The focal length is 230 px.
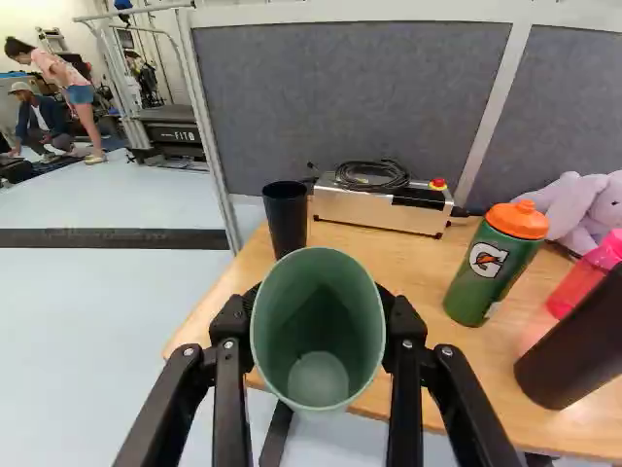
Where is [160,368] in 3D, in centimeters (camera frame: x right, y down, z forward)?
(-69.6, 55.0, 100.4)

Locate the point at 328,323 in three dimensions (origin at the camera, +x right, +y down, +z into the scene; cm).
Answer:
(0.7, 7.2, 20.5)

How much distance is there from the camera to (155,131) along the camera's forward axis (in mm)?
2789

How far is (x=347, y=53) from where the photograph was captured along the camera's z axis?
593mm

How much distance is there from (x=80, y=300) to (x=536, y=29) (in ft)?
7.11

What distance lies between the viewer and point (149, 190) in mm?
2482

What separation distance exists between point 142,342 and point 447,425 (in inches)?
55.02

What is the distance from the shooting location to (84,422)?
32.43 inches

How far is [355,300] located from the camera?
0.554ft

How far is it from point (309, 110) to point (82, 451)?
138.0 cm

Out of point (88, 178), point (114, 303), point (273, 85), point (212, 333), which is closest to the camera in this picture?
point (212, 333)

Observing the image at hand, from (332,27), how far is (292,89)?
17.6cm

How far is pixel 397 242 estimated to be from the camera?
0.59 metres

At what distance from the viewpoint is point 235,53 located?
64.6 centimetres

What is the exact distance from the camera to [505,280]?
324 mm

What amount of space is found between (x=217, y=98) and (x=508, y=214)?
0.83m

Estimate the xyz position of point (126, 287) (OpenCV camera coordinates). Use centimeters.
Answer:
(-115.5, 26.8, 137.4)

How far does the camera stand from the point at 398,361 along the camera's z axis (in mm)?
113

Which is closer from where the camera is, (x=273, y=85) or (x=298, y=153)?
(x=273, y=85)

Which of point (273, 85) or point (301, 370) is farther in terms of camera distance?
point (273, 85)

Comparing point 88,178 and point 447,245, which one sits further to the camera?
point 88,178

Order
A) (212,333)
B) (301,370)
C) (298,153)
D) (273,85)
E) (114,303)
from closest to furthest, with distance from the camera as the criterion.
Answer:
(212,333) → (301,370) → (273,85) → (298,153) → (114,303)

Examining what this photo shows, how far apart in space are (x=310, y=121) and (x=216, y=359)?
73.5cm
